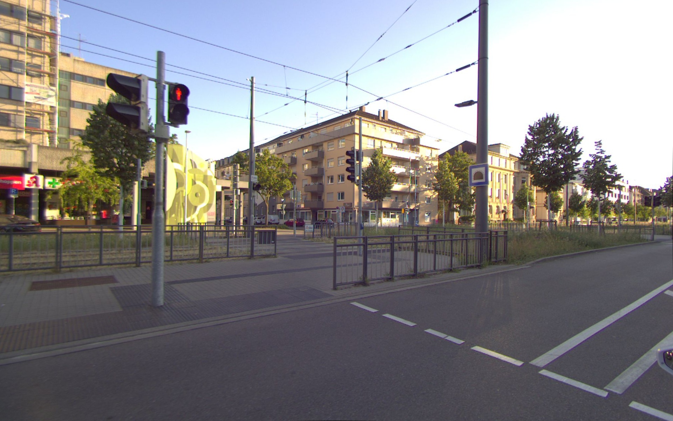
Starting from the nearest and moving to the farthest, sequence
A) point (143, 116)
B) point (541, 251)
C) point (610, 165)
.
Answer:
point (143, 116) → point (541, 251) → point (610, 165)

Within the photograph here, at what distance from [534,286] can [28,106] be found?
48127mm

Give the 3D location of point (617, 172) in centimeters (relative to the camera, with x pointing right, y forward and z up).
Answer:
(1790, 2219, 248)

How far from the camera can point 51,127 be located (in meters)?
44.0

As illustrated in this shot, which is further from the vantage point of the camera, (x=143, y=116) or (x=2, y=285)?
(x=2, y=285)

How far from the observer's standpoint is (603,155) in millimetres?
22995

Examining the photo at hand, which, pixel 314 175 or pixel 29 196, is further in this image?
pixel 314 175

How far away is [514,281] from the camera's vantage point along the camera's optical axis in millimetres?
7660

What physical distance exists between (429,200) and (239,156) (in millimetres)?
35659

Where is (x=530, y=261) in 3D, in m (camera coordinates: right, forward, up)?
(5.88, 10.61, -1.42)

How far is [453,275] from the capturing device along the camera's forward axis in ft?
26.6

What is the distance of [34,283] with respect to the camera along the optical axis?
613cm

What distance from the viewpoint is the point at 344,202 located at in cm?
5480

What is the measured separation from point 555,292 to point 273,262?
21.3ft

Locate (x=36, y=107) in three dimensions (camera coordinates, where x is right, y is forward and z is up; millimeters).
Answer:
(-31993, 36496, 10722)

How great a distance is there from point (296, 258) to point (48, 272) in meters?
5.61

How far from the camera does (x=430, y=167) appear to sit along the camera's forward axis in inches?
2506

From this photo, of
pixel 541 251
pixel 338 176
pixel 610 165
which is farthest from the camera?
pixel 338 176

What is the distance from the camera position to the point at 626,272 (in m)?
9.25

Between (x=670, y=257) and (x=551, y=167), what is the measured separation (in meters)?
5.81

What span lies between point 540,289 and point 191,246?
12.0 metres

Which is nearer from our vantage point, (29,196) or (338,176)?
(29,196)

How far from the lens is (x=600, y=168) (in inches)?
903
